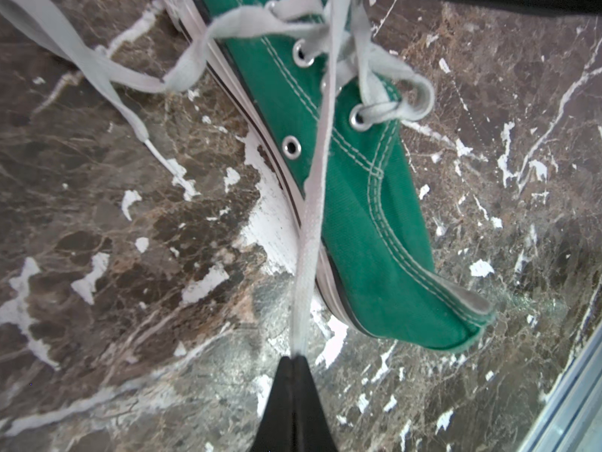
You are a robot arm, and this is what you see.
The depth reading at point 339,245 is 110 millimeters.
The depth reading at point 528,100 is 224 millimeters.
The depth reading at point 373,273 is 111 millimeters.
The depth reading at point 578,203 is 259 millimeters.
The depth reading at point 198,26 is 103 millimeters.
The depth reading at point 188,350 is 124 millimeters.
